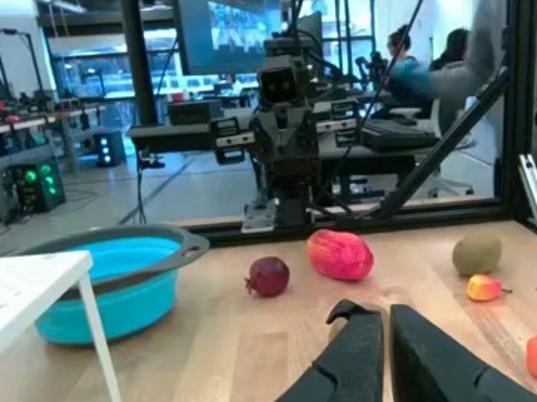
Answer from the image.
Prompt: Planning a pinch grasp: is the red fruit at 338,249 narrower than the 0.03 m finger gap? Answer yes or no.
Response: no

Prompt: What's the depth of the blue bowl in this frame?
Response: 0.586 m

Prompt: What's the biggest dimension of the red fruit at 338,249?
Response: 0.085 m

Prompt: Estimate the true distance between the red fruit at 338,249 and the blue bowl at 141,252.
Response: 0.241 m

